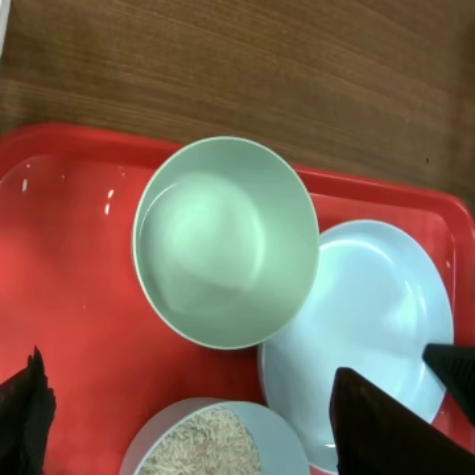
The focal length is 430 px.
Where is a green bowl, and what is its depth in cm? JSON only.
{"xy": [224, 228], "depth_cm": 29.2}
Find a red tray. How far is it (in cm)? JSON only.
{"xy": [49, 296], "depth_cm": 24.7}
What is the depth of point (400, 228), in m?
0.359
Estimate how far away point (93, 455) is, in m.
0.252
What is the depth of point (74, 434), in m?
0.249
